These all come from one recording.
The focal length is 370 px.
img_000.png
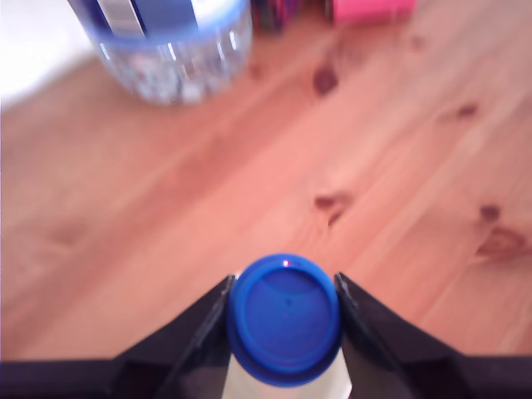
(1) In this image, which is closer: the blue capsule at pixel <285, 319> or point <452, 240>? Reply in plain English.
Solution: The blue capsule at pixel <285, 319>, I think.
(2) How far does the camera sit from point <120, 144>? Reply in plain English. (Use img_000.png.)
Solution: About 0.348 meters.
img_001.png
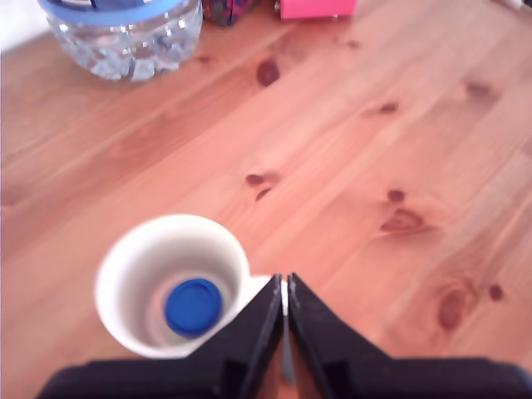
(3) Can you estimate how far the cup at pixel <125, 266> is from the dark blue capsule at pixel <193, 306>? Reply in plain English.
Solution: Looks like 0.048 meters.
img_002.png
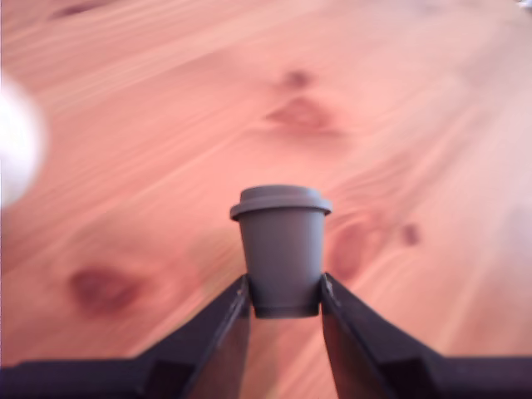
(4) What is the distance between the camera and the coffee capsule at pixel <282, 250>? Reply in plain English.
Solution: The depth is 0.113 meters.
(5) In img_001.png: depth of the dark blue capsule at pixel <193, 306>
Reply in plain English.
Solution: Its depth is about 0.236 meters.
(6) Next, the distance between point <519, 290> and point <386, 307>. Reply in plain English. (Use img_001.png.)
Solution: Best guess: 0.111 meters.
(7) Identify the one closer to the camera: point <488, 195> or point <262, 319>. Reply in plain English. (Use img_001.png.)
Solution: Point <262, 319>, by the look of it.
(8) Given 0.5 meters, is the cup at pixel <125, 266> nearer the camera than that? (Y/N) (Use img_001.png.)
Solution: Y
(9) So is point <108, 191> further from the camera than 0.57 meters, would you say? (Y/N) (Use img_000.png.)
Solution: N
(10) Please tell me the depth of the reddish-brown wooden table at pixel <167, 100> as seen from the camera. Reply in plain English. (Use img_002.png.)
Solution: The reddish-brown wooden table at pixel <167, 100> sits about 0.176 meters away.
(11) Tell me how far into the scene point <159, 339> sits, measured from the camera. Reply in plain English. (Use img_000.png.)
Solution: Roughly 0.086 meters from the viewpoint.
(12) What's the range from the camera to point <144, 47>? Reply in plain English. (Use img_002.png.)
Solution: I'd estimate 0.184 meters.
